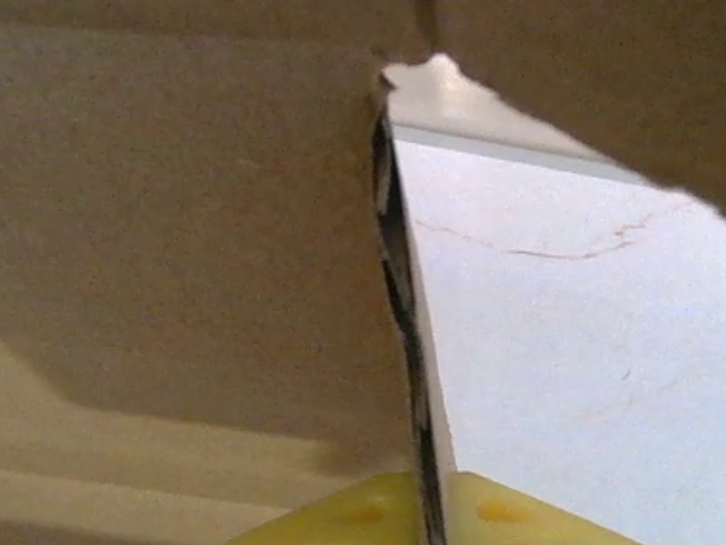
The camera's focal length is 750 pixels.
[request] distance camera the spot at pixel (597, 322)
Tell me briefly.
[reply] The z-distance from the camera to the spot at pixel (597, 322) is 31.4 centimetres.
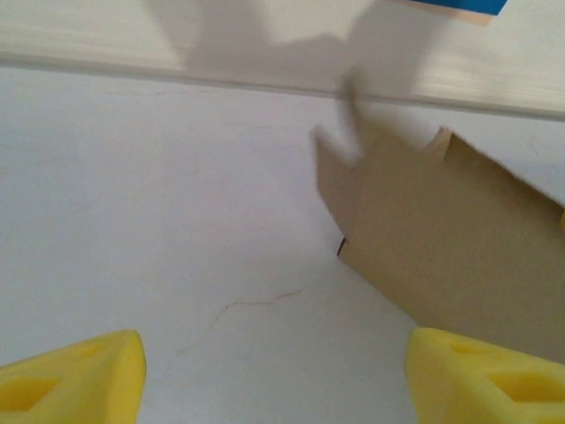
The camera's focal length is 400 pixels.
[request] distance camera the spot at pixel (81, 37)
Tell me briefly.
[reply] The z-distance from the camera to the spot at pixel (81, 37) is 45.3 centimetres.
